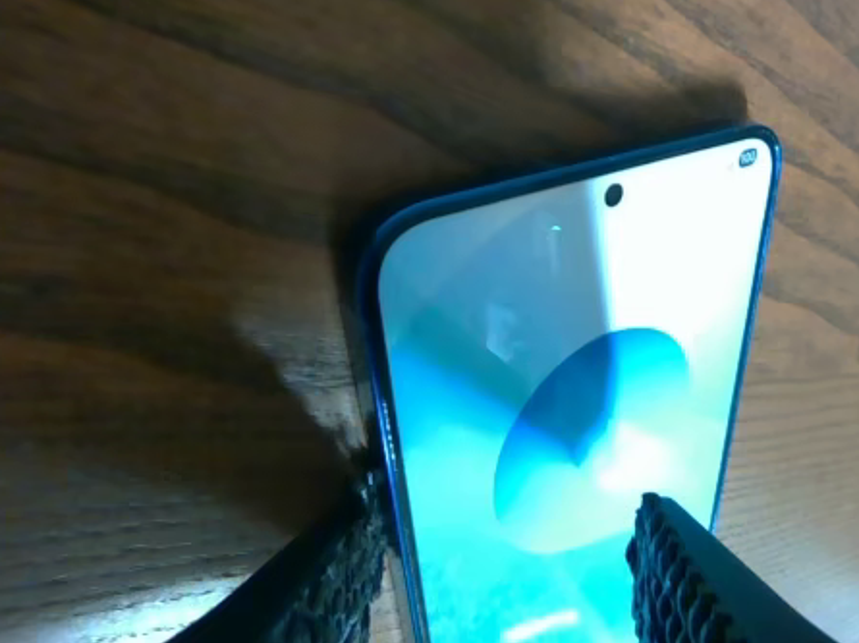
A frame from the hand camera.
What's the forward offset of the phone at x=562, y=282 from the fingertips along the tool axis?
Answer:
Around 0.010 m forward.
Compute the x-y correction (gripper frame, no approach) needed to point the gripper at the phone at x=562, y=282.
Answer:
Shift 0.009 m right and 0.037 m up.
